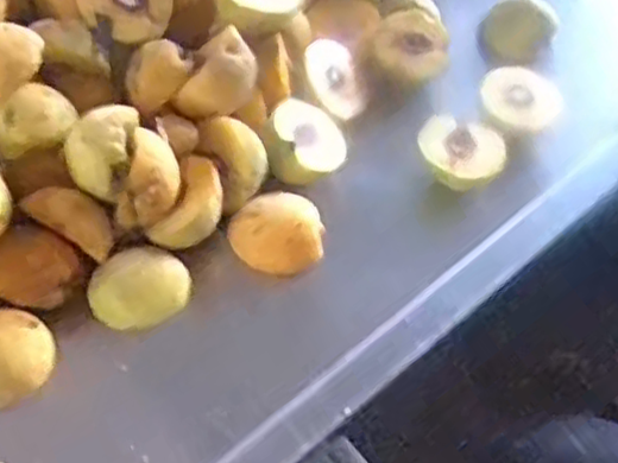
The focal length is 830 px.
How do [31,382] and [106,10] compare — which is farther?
[106,10]

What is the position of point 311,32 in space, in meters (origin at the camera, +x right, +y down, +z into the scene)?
(0.002, -0.152, 0.632)

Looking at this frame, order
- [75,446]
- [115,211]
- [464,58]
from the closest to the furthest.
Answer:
[75,446]
[115,211]
[464,58]

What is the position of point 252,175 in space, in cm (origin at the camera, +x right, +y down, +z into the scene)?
(-3.6, -3.6, 52.5)

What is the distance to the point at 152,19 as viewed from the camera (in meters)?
0.542

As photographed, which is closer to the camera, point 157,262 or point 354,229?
point 157,262

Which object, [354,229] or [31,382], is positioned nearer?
[31,382]

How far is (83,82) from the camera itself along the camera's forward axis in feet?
1.751

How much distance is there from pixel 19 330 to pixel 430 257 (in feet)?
0.960

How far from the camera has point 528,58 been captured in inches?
26.48

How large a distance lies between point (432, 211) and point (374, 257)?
5.3cm

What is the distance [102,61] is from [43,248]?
0.132 meters

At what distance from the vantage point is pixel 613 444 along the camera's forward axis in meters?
0.427

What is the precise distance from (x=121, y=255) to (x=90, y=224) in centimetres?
2.8

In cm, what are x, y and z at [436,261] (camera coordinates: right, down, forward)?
(9.3, 2.2, 60.6)

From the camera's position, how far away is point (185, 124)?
1.772ft

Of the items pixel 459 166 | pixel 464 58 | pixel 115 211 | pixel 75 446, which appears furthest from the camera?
pixel 464 58

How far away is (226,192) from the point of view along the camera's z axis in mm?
535

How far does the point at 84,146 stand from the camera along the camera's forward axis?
0.477 m

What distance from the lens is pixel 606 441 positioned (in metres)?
0.428

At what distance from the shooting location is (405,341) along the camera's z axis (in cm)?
44.4

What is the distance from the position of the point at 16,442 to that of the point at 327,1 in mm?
394

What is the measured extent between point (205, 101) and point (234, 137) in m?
0.033
